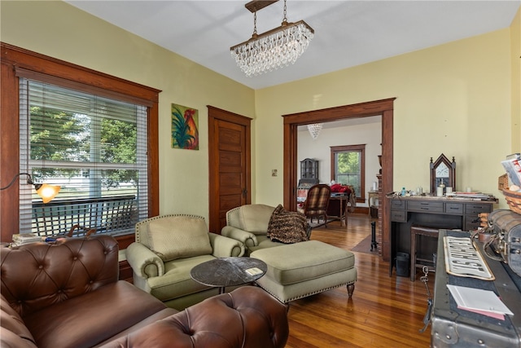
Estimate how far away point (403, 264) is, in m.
3.27
